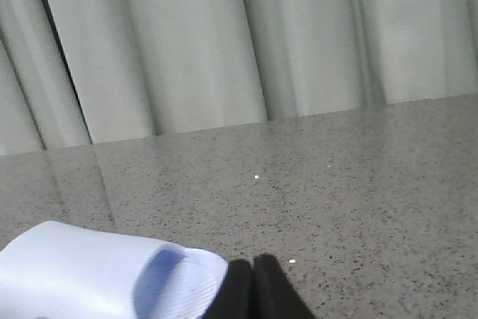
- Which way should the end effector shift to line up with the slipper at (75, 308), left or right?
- Left, no doubt.
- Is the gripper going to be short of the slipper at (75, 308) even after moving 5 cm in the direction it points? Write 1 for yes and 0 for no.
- 1
